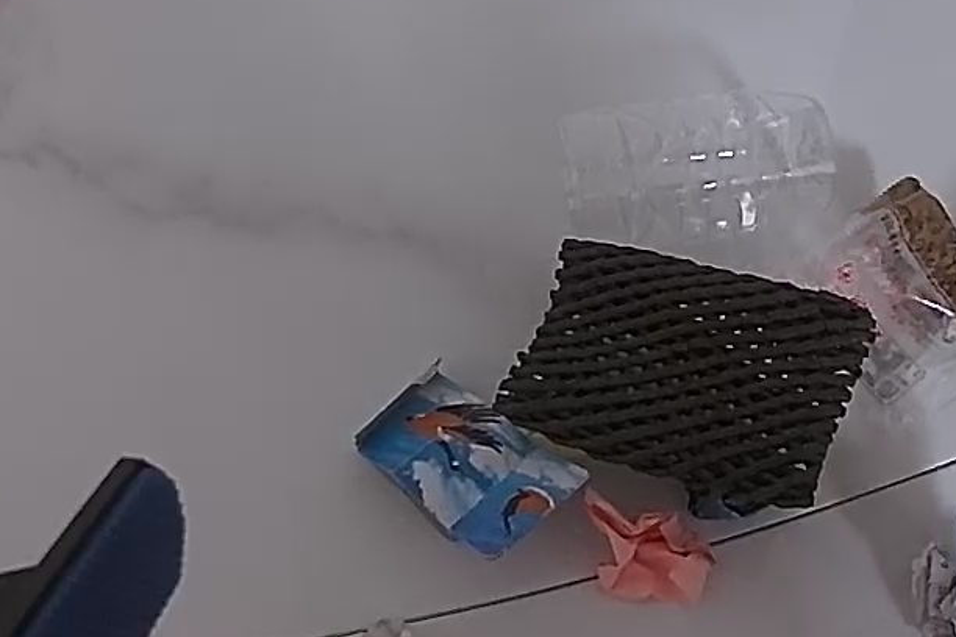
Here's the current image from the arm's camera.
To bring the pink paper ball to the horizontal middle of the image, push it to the left.
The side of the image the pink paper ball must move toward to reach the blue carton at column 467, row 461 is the left.
